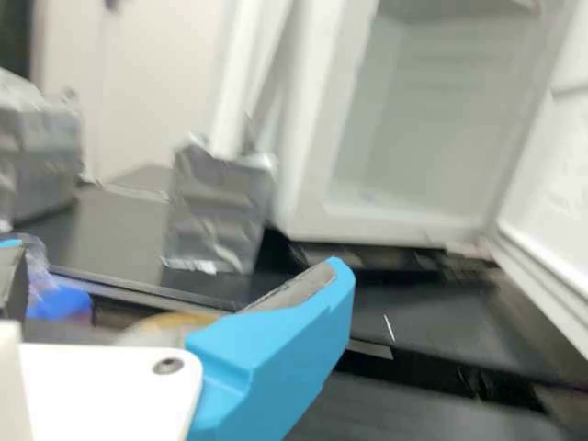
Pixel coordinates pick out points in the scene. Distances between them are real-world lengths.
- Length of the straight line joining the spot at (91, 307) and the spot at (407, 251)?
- About 35.1 cm
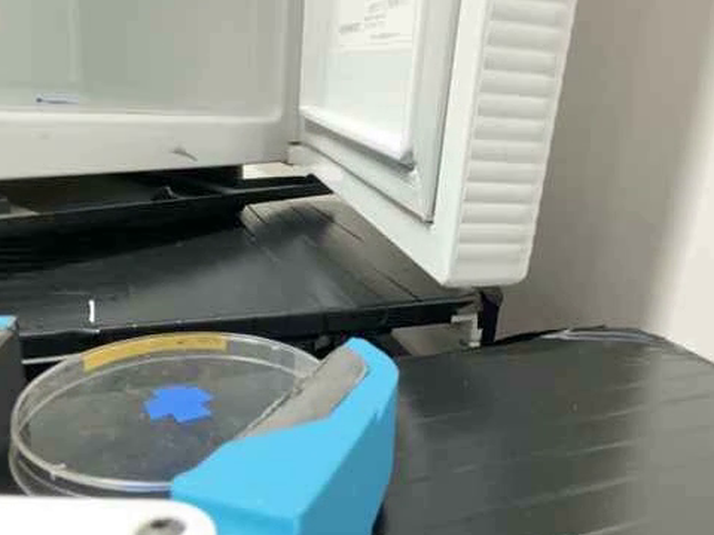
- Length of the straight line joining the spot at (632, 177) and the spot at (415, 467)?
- About 21.1 cm
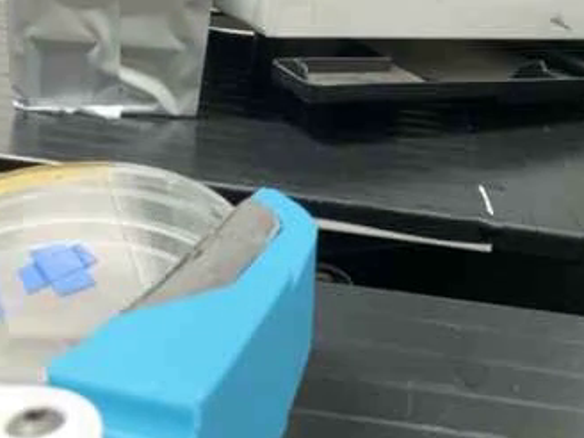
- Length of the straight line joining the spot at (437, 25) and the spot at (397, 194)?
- About 13.5 cm
